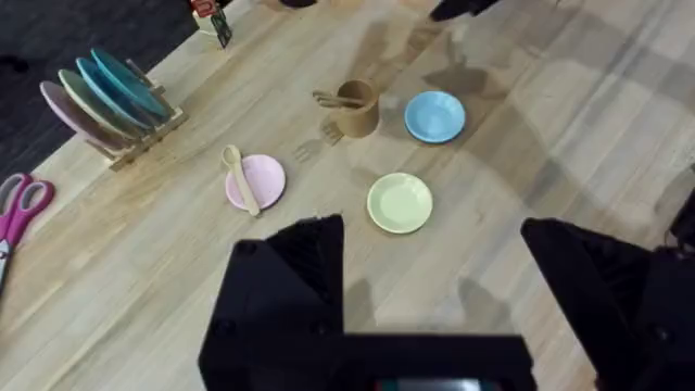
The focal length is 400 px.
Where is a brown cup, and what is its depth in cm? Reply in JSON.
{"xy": [355, 120], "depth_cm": 49.6}
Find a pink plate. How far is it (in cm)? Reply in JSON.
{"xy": [264, 172], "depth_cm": 52.7}
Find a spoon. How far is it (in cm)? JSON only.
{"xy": [230, 153], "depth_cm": 54.9}
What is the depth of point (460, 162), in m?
0.511
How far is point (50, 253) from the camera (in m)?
0.519
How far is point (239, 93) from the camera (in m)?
0.585
